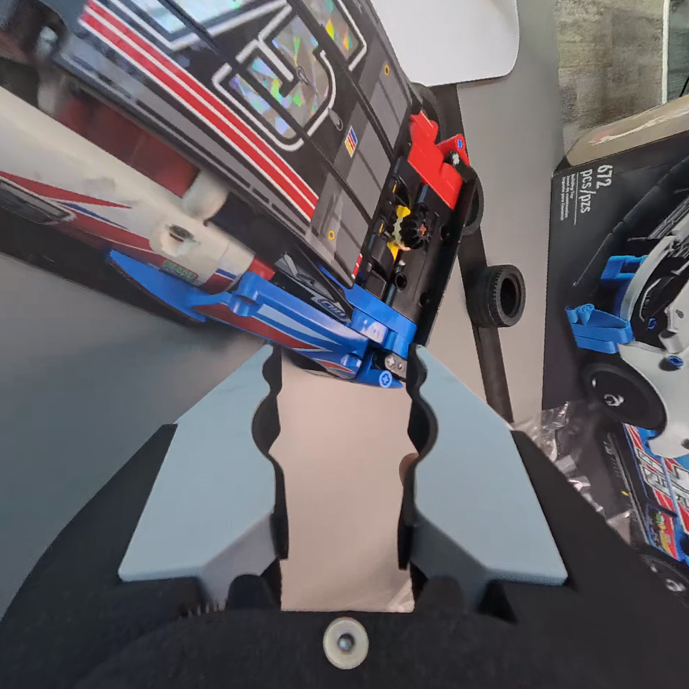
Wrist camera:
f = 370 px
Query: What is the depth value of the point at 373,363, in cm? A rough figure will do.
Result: That's 16 centimeters.
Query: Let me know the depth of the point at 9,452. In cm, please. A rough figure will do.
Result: Depth: 12 centimeters.
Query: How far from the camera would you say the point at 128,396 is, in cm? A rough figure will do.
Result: Around 14 centimeters.
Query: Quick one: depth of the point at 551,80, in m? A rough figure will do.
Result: It's about 0.32 meters away.
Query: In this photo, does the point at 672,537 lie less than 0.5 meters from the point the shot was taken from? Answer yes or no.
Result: yes
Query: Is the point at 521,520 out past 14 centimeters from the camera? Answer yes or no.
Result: no
